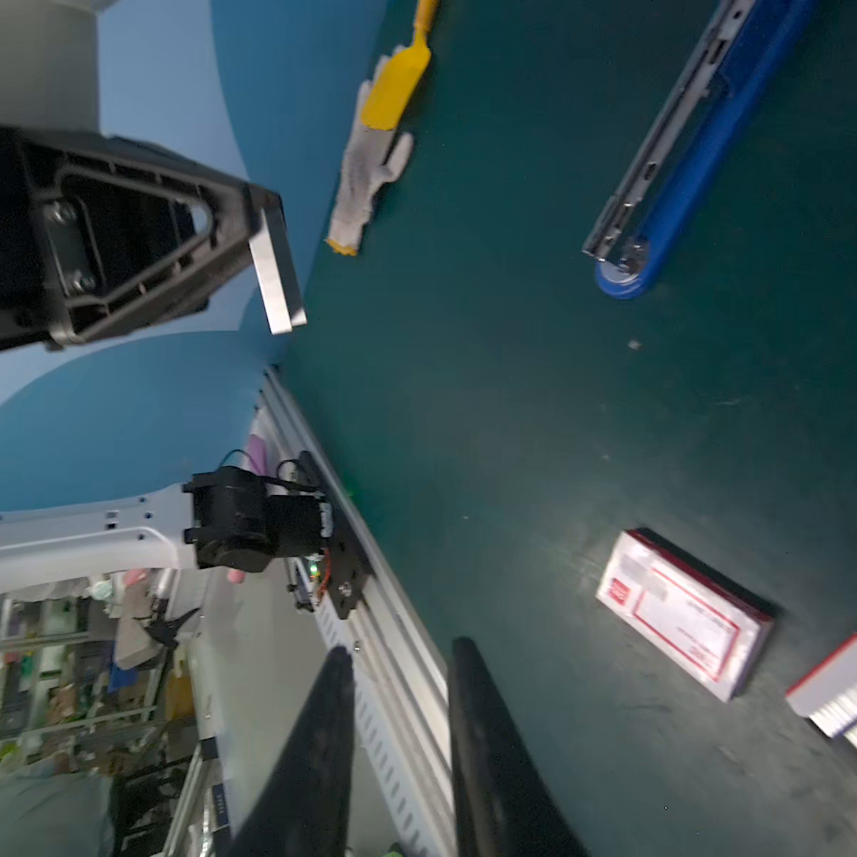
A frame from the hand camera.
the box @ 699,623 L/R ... right
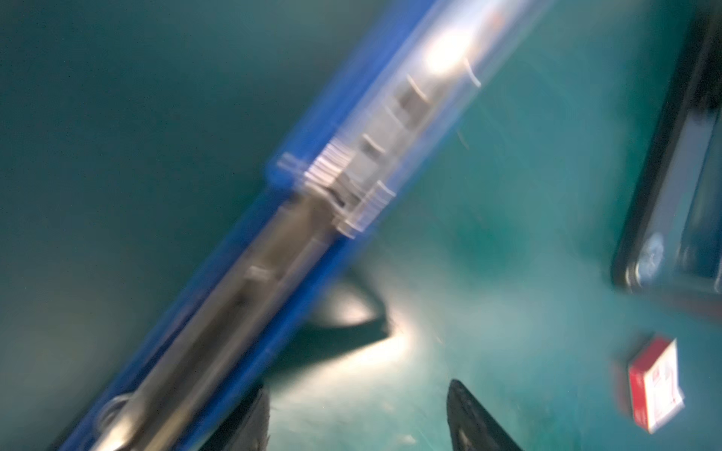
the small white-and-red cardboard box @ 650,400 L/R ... right
